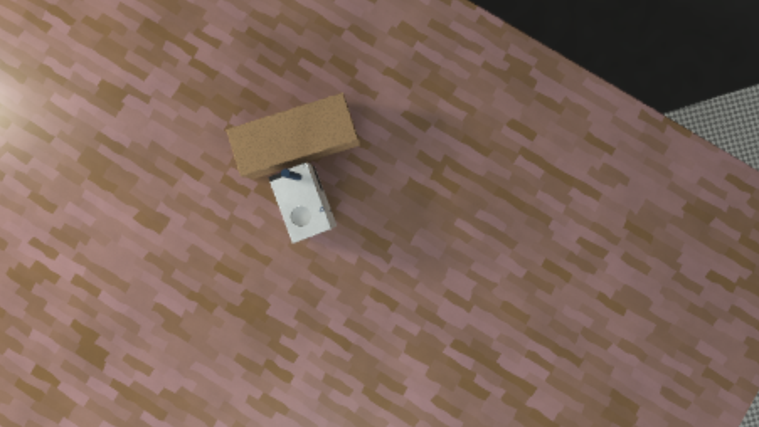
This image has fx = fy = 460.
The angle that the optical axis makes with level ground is 88°.
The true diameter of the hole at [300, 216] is 2cm.
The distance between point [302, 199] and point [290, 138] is 6cm.
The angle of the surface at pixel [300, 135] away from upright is 90°.
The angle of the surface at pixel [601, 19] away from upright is 0°.
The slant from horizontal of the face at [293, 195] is 0°.
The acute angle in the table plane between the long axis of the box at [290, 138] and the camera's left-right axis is 18°.
